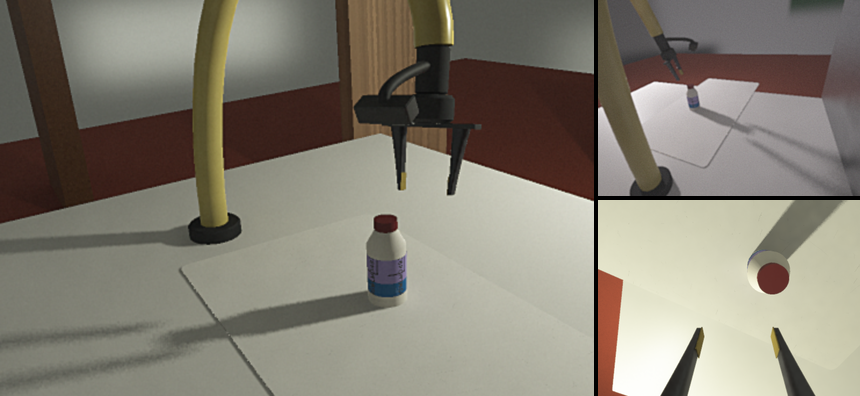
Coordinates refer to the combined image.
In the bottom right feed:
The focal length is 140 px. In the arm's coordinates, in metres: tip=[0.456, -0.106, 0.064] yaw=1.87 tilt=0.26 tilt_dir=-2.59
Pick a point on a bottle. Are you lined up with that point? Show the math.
Bottle: pixel (770, 273)
Spot straight below the gripper: (742, 289)
Gap right in the image ≈ 0.030 m
Gap up in the image ≈ 0.049 m
Image right, in the arm's axes = (cos(yaw), sin(yaw)) = (cos(1.87), sin(1.87)) = (-0.295, 0.956)
Image up, in the arm's axes = (-sin(yaw), cos(yaw)) = (-0.956, -0.295)
Move = gap right × image right + gap up × image up = 0.030 × (-0.295, 0.956) + 0.049 × (-0.956, -0.295) = (-0.056, 0.014) m
Target = tip + move = (0.456, -0.106) + (-0.056, 0.014) = (0.400, -0.092) m
Length of the move = √((-0.056)² + 0.014²) = 0.058 m
Lined up (within 0.02 m)? 0.058 ≥ 0.02, so no
